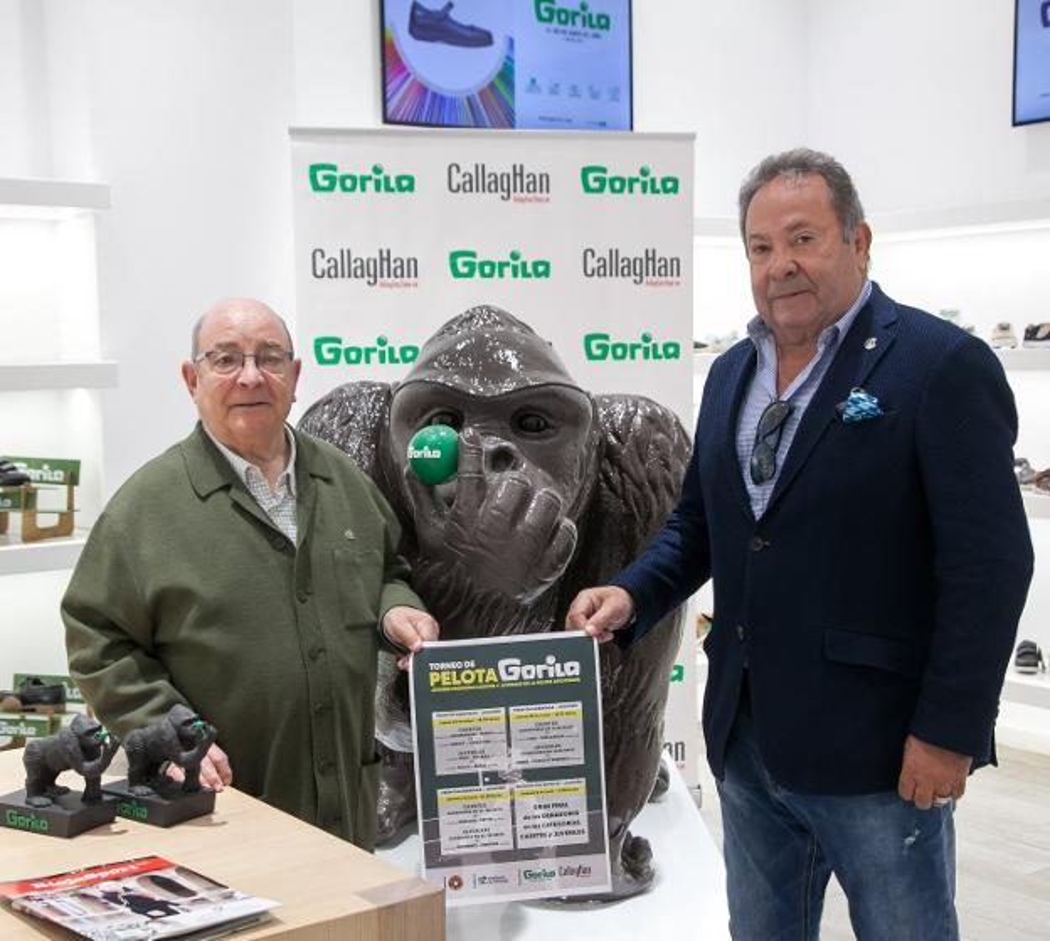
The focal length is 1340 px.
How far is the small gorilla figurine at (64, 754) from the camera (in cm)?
170.2
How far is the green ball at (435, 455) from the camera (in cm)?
240.6
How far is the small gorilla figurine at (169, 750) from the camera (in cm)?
175.9
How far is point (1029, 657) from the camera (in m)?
5.65
